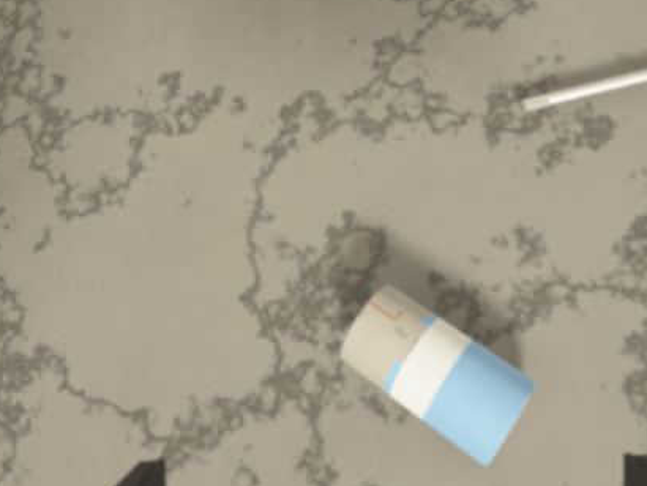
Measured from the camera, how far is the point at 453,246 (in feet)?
0.836

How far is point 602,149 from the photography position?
24.7 centimetres

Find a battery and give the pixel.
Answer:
(437, 373)

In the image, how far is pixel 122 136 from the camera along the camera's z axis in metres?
0.311

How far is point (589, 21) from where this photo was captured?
0.852ft

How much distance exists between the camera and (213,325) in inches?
10.84
